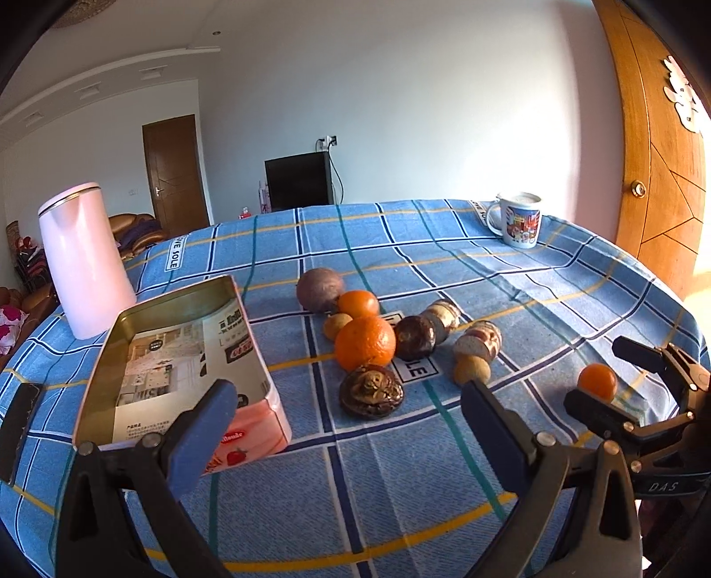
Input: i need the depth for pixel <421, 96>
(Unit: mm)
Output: Close to 1063 millimeters.
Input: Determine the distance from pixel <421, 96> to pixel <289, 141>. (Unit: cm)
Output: Roughly 122.4 centimeters.
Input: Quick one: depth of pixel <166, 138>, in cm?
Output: Close to 286.5 centimeters.
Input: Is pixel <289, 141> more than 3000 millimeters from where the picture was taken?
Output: No.
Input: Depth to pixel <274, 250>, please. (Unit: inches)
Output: Roughly 17.0 inches from the viewpoint.
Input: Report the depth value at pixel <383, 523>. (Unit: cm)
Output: That's 10.5 centimeters.
